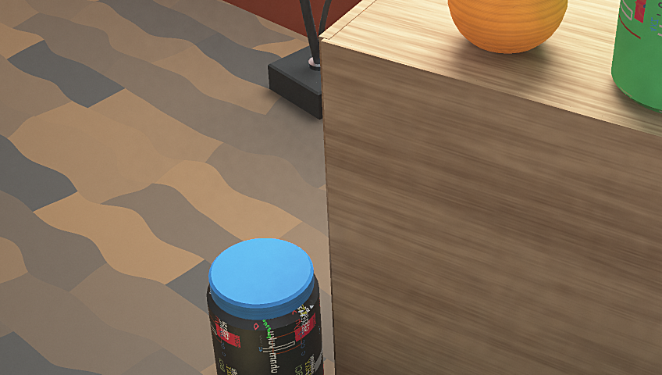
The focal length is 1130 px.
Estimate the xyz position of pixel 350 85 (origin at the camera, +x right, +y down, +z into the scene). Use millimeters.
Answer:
(12, -62, 690)

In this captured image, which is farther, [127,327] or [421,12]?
[127,327]

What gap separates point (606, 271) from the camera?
66.1 cm

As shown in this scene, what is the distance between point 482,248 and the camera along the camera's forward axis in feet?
2.310

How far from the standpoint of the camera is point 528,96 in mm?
627

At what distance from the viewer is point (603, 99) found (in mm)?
621

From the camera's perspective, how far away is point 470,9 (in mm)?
633

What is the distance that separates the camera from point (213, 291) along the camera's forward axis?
793 mm

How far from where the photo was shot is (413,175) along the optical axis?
2.305 feet

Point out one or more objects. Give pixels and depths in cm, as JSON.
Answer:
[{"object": "jar", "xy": [265, 310], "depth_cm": 77.8}]

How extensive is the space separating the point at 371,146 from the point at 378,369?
0.199m

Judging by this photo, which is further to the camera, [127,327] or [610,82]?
[127,327]

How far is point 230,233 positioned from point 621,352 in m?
0.434

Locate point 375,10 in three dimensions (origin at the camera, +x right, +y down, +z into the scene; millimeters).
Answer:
(28, -111, 711)

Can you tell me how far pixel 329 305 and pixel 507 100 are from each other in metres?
0.360

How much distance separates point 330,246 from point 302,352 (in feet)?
0.282

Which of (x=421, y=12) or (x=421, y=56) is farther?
(x=421, y=12)

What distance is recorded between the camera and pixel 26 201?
42.27 inches
